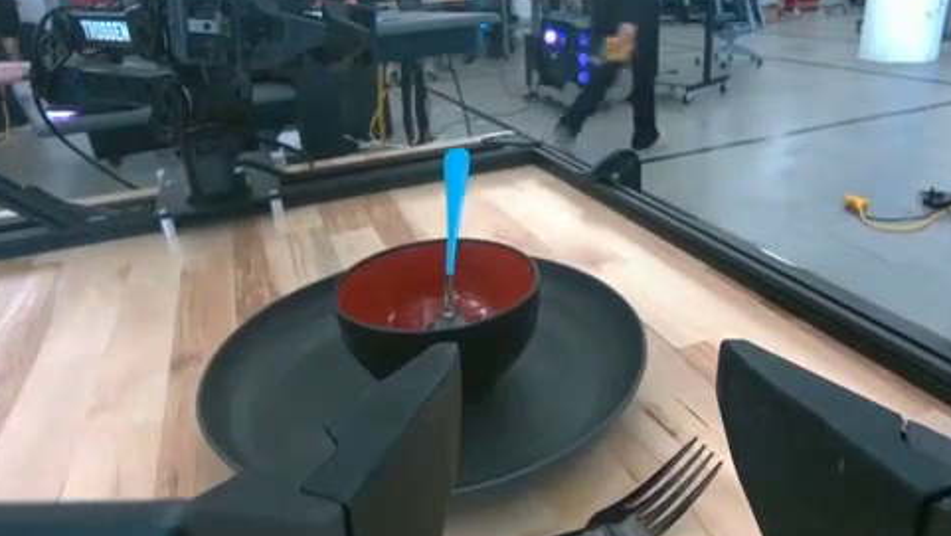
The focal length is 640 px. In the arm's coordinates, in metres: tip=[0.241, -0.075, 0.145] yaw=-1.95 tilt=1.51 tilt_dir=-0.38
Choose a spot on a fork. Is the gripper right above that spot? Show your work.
Fork: at (621, 529)
Where the gripper would land: below the picture
Error right in the picture ≈ 0.029 m
Error up in the picture ≈ 0.116 m
Picture right, in the arm's axes = (cos(yaw), sin(yaw)) = (cos(-1.95), sin(-1.95)) = (-0.370, -0.929)
Picture up, in the arm's axes = (-sin(yaw), cos(yaw)) = (0.929, -0.370)
Move = error right × picture right + error up × picture up = 0.029 × (-0.370, -0.929) + 0.116 × (0.929, -0.370) = (0.097, -0.070) m
Target = tip + move = (0.241, -0.075) + (0.097, -0.070) = (0.338, -0.145) m
Length of the move = √(0.097² + (-0.070)²) = 0.120 m
Lined up (within 0.02 m)? 0.120 ≥ 0.02, so no
